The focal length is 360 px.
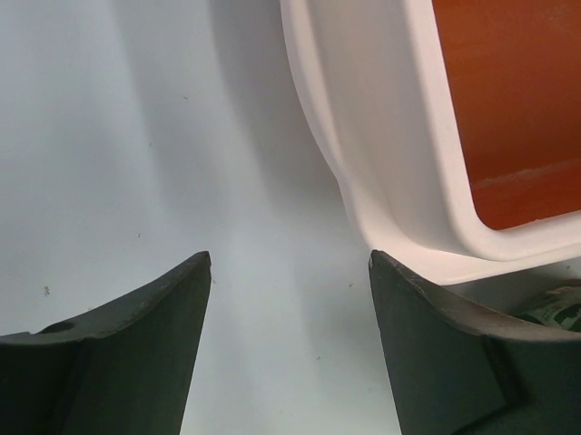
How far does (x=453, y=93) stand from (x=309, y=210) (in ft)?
0.511

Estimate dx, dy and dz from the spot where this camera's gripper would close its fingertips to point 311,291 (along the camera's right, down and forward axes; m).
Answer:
(0.013, 0.045, 0.158)

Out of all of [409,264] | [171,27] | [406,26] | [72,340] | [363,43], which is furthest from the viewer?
[171,27]

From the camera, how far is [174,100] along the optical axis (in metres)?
0.289

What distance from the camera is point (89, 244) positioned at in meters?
0.296

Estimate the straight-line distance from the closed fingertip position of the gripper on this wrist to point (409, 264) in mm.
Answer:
73

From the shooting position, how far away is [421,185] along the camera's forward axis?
144 mm

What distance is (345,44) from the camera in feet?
0.521

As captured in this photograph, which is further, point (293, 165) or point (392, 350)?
point (293, 165)

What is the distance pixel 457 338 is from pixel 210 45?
29.3cm

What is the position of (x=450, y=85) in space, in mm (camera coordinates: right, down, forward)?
(127, -113, 292)

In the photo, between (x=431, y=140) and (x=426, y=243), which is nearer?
(x=431, y=140)

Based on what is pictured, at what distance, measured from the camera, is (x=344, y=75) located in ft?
0.542

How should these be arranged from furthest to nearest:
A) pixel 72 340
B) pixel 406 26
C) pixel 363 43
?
pixel 363 43, pixel 406 26, pixel 72 340

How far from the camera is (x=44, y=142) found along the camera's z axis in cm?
28.9

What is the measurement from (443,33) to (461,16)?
0.021 m

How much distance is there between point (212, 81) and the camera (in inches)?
11.37

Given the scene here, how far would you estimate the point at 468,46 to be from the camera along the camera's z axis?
290mm

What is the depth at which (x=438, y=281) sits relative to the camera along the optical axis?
0.627 feet

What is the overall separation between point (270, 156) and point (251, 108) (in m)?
0.043

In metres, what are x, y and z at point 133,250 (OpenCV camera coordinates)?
(-0.142, 0.027, 0.298)

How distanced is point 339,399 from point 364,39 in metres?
0.293

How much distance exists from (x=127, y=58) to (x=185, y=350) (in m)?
0.267

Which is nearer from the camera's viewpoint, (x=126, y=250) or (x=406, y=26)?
(x=406, y=26)

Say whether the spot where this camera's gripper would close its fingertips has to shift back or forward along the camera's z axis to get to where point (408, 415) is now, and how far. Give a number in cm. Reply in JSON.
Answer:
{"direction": "back", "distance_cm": 4.7}

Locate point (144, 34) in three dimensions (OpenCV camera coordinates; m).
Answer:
(-0.128, -0.153, 0.284)

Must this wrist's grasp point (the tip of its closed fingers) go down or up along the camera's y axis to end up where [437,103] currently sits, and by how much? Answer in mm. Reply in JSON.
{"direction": "up", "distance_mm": 60}
